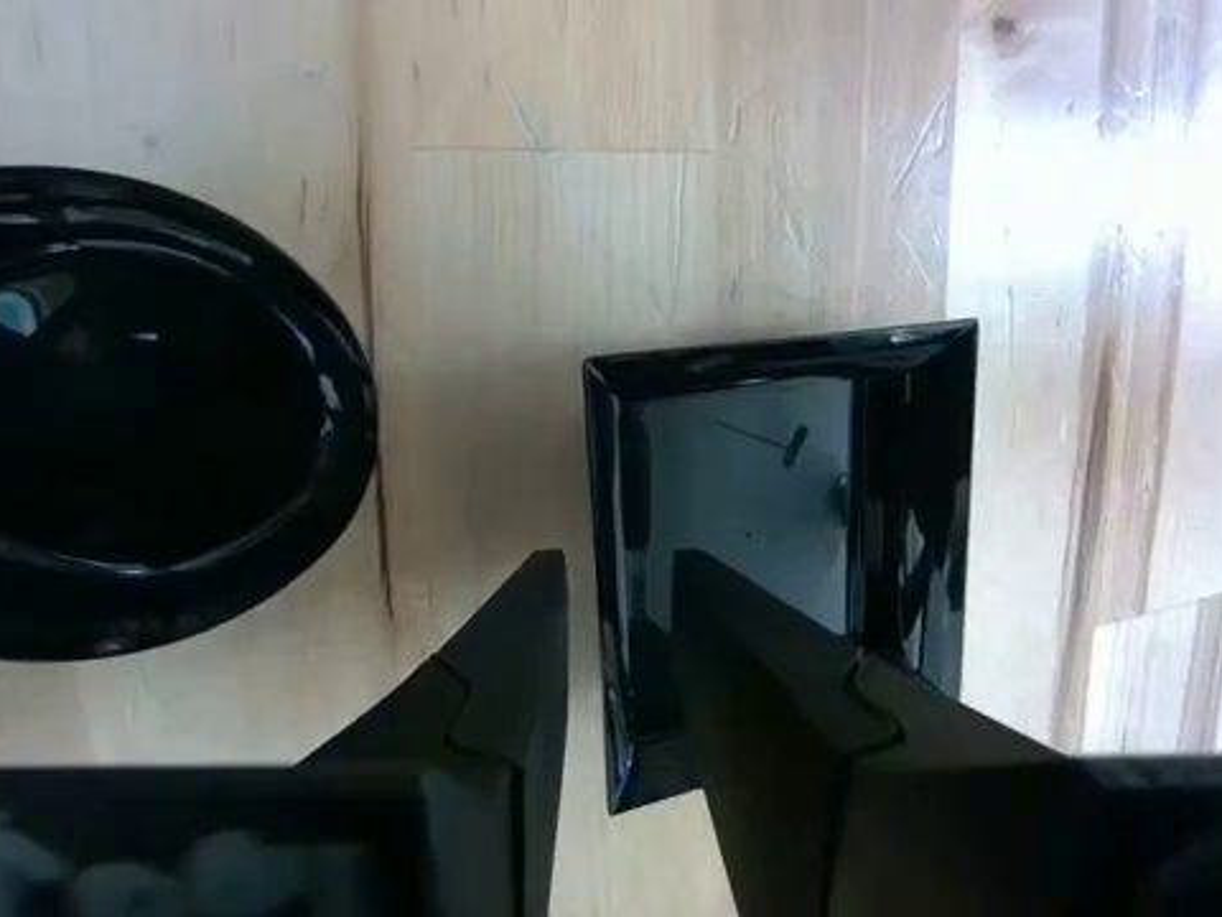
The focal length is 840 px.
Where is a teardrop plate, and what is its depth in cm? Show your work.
Pixel: (29, 408)
Edges: (62, 169), (62, 661)
Span in the image = 661 - 169 = 492 px
Real span ≈ 5.0 cm
Depth = focal length × real span / span in the image = 840 × 5.0 / 492 = 8.5 cm
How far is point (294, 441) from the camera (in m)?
0.10
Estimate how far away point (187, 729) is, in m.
0.11
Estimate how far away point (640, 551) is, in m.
0.12
